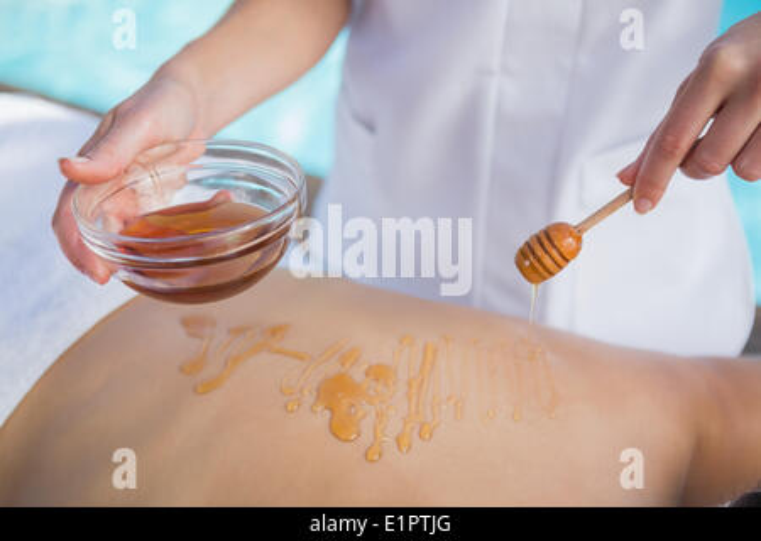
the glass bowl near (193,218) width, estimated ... 12.3 centimetres
